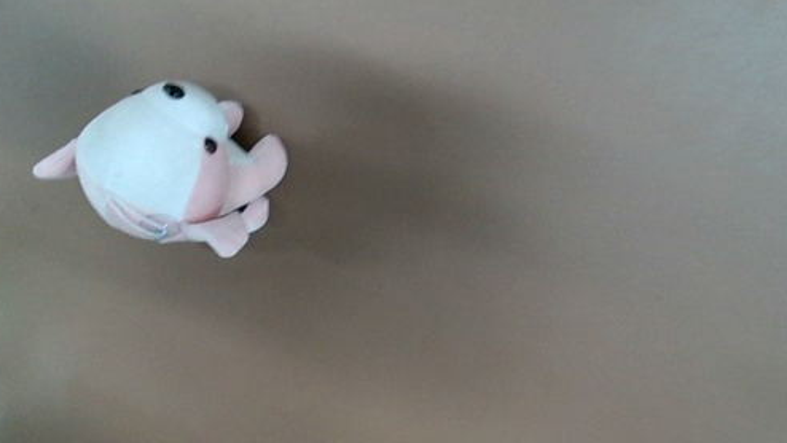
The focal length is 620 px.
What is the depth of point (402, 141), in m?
0.510
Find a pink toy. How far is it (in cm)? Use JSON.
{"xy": [158, 168], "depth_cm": 40.3}
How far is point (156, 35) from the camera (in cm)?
54.3
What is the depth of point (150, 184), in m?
0.405
